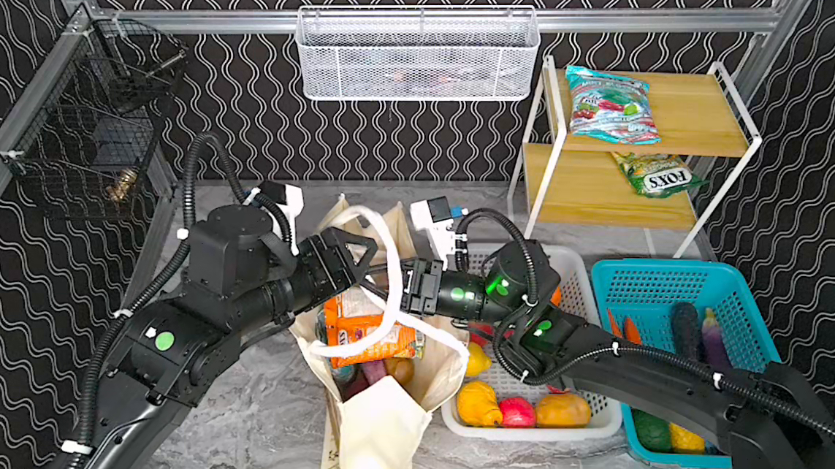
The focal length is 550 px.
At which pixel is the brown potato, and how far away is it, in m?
(402, 368), 0.856 m
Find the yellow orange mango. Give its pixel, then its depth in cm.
(553, 410), 84.3 cm
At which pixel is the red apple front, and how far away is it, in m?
(516, 412), 0.832 m
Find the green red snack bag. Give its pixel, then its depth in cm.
(614, 109), 81.9 cm
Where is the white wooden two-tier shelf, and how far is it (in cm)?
(632, 185), 99.3 cm
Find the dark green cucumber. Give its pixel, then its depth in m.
(685, 314), 0.976 m
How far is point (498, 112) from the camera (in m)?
1.13
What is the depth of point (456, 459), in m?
0.86
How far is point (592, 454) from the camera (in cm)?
86.3
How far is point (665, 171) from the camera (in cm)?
98.7
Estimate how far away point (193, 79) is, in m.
1.07
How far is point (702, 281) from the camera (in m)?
0.98
